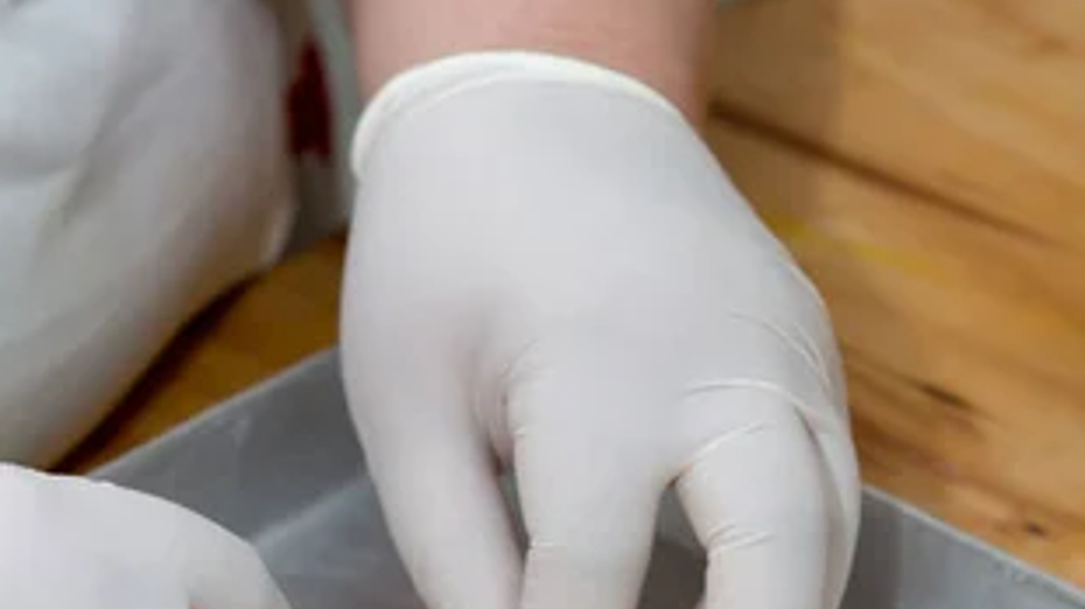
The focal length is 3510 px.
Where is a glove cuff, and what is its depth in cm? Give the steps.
Pixel: (481, 78)
Edges: (369, 103), (659, 92)
Apparent size = sqrt((659 - 369)^2 + (103 - 92)^2) = 290 px
True size: about 6.9 cm
Depth = focal length * true size / apparent size = 3510 * 6.9 / 290 = 83.5 cm
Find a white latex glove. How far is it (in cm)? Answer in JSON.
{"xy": [596, 400], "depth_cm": 77.4}
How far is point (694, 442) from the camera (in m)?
0.775
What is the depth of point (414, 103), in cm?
83.7
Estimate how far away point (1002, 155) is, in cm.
100.9
